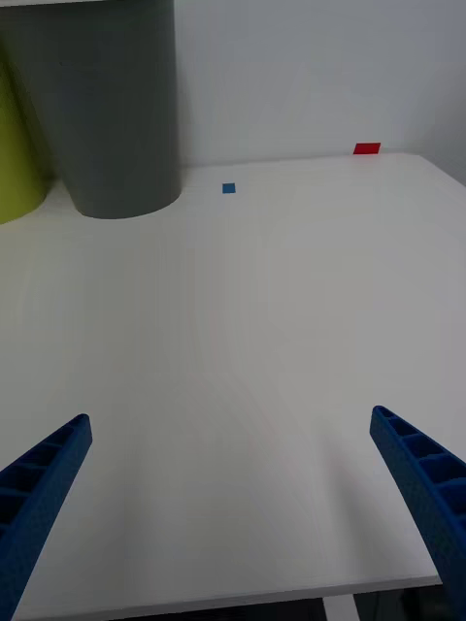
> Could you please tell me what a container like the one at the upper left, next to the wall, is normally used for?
It is normally used for holding or collecting things, such as rubbish or sorted items.
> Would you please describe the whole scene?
A mostly empty white surface stretches back to a pale wall, with a dark gray container and part of a yellow-green one at the upper left. A small blue square lies on the surface, and there is a red mark near the back right. Two blue, ribbed gripper fingers reach in from the lower left and right edges.
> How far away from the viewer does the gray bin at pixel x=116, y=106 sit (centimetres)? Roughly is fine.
It's roughly 43 cm from the lens.
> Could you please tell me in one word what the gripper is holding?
Nothing
